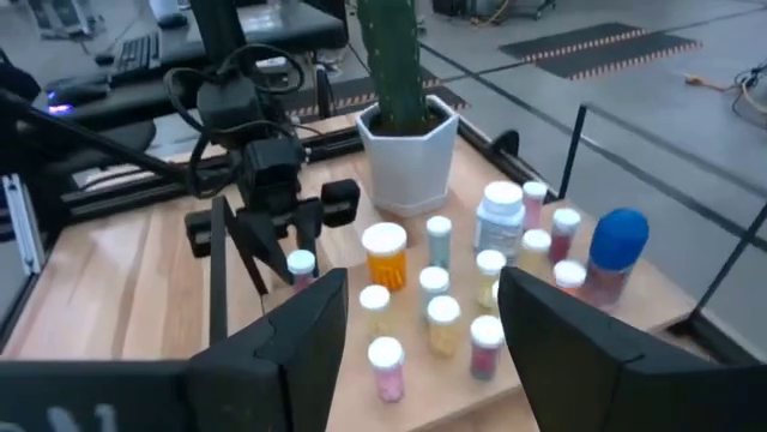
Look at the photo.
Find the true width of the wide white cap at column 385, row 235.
4.5 cm
